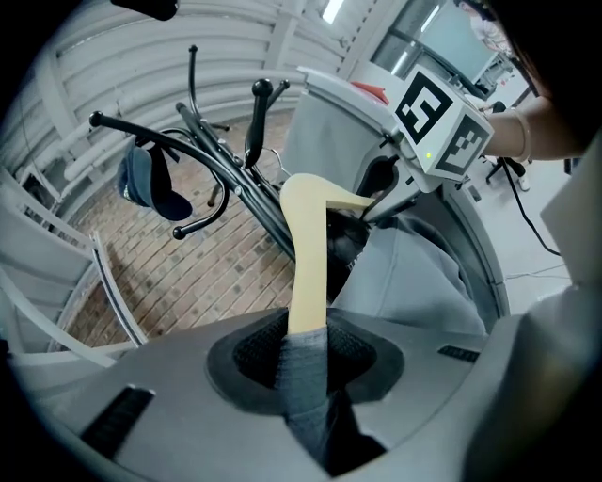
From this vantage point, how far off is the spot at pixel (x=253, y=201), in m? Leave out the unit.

0.177

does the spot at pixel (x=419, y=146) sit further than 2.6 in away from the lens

yes

